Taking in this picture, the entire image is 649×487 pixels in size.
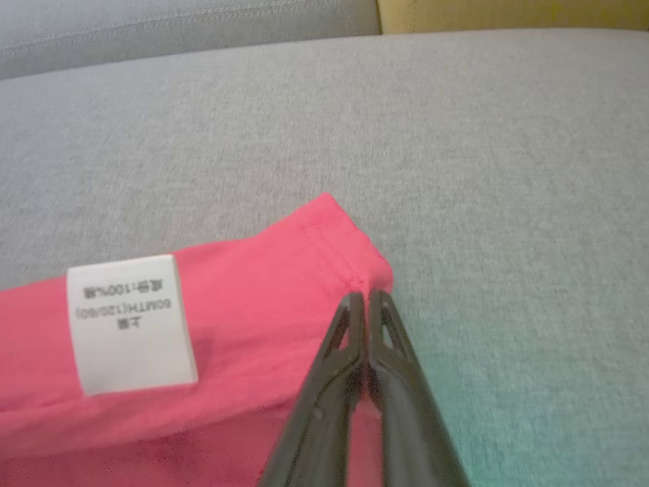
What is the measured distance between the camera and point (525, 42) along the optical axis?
279 millimetres

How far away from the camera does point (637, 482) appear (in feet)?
0.347

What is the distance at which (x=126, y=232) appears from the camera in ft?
0.640

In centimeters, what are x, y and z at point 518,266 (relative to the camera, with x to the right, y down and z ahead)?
(8.7, 1.0, 15.6)

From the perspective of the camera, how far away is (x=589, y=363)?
0.129m

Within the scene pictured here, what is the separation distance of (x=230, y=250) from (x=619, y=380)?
0.167 meters

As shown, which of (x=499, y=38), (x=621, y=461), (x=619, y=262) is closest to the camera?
(x=621, y=461)

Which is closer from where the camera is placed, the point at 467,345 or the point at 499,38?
the point at 467,345

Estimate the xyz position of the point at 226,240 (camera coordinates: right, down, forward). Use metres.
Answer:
(-0.047, -0.001, 0.183)

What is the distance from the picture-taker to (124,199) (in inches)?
8.26

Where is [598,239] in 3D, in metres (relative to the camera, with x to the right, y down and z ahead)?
(0.128, -0.002, 0.159)

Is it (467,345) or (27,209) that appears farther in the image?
(27,209)

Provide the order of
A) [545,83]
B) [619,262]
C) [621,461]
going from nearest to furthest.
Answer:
[621,461] → [619,262] → [545,83]

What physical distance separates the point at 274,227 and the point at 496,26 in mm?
385

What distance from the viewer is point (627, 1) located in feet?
1.202

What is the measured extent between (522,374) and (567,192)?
0.101 metres

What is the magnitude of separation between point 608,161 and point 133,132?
28.1 cm

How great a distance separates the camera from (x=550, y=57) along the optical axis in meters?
0.259

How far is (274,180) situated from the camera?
203 millimetres

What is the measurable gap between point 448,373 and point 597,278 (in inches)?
3.20

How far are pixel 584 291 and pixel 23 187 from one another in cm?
30.5

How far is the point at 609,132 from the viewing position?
20.0 centimetres

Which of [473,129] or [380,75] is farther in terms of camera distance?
[380,75]
